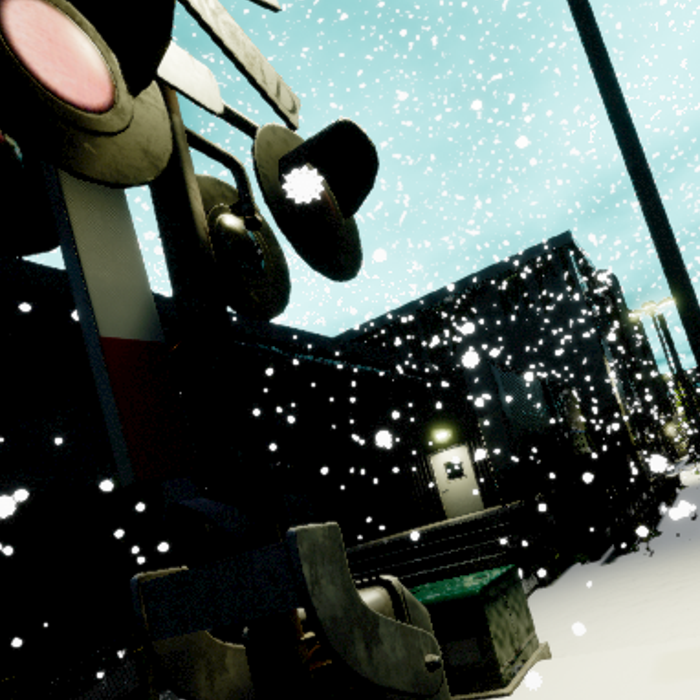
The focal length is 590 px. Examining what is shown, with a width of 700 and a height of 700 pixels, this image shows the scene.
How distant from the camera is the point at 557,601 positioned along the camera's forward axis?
30.2ft

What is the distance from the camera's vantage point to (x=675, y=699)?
3.95 metres

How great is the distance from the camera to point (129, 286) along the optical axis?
2.08 m

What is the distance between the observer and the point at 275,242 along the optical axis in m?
3.45

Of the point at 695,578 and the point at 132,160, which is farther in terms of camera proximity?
the point at 695,578

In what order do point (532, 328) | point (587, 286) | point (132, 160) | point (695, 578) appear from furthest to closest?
point (587, 286) > point (532, 328) > point (695, 578) > point (132, 160)

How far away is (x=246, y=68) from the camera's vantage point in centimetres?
312

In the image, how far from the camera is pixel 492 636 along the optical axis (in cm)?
542

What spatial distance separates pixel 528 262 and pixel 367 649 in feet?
120

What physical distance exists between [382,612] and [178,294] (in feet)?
4.57

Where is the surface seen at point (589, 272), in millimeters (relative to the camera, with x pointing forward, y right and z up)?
(40134, 16981, 5357)

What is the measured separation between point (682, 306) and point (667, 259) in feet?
1.50

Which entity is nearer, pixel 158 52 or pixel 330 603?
pixel 330 603

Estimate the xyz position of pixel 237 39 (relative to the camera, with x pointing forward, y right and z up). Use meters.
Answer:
(3.15, -0.51, 1.47)

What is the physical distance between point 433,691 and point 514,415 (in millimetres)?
20369

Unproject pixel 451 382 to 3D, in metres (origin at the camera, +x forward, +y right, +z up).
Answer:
(21.11, 3.82, -1.25)

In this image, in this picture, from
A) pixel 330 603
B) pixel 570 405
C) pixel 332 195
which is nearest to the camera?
pixel 330 603

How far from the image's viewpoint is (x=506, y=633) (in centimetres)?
572

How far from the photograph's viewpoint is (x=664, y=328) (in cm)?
492

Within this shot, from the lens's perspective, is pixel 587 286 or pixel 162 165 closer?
pixel 162 165

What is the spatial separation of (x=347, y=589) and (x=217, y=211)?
78.6 inches

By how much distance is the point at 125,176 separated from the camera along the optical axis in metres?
1.95

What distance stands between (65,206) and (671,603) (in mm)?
8150
